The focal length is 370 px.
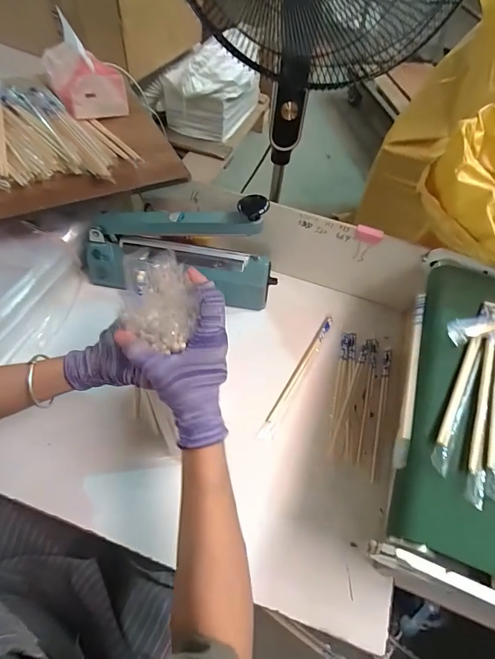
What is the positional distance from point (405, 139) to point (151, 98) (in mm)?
936

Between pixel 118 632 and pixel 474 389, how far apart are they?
479 millimetres

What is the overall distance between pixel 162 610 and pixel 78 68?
2.566 feet

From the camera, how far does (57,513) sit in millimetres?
467

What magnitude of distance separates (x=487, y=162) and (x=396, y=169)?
2.204 ft

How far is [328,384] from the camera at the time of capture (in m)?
0.586

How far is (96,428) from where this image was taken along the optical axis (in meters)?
0.523

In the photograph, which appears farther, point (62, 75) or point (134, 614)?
point (62, 75)

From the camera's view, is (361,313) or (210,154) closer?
(361,313)

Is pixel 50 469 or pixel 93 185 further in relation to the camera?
pixel 93 185

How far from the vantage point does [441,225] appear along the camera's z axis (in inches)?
22.01

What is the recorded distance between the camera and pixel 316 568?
0.452 metres

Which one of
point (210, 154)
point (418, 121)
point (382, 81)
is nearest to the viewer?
point (418, 121)

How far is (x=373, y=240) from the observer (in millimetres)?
591

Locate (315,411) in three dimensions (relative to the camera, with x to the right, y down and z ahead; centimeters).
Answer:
(10.2, 12.5, 56.0)

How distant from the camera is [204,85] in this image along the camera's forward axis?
1.286 meters

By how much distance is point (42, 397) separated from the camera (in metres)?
0.396

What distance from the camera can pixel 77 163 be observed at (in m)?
0.550

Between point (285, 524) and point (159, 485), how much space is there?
0.568 feet

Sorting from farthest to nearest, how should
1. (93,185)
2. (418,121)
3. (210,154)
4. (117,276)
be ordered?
(210,154)
(418,121)
(117,276)
(93,185)

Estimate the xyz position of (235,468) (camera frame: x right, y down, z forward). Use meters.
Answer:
(-0.016, 0.191, 0.506)

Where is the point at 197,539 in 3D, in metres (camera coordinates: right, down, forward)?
(-0.042, 0.175, 0.309)

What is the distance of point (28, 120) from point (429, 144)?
3.480 feet
